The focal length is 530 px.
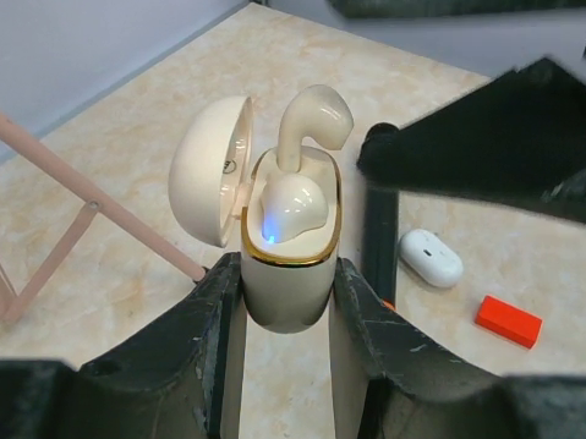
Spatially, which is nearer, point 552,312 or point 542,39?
point 552,312

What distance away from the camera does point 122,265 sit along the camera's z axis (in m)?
0.504

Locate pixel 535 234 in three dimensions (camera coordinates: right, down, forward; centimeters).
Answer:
(24.7, 1.5, 54.2)

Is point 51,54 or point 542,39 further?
point 542,39

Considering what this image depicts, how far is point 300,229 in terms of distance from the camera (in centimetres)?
11.4

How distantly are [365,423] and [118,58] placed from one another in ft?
2.450

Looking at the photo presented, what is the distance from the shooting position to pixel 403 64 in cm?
75.8

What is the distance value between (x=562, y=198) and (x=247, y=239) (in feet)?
0.295

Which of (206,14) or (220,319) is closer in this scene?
(220,319)

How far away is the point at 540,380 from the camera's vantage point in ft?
0.110

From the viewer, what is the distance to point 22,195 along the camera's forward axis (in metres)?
0.567

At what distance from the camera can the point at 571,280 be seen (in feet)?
1.649

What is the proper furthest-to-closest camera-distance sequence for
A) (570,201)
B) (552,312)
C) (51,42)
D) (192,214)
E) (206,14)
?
(206,14)
(51,42)
(552,312)
(570,201)
(192,214)

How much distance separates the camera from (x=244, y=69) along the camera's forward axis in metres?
0.742

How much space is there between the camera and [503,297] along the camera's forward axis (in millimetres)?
488

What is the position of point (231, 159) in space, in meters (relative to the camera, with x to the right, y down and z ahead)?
(-0.014, -0.013, 0.118)

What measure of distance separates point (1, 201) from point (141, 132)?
17.4 cm

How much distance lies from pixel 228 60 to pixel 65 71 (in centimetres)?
22.1

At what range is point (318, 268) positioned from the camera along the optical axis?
0.371 feet

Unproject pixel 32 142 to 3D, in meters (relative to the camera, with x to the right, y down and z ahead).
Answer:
(-0.162, -0.048, 0.324)

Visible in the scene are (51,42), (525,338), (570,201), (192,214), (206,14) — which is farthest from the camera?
(206,14)

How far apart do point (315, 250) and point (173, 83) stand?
65.3 cm

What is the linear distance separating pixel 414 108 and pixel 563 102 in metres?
0.538
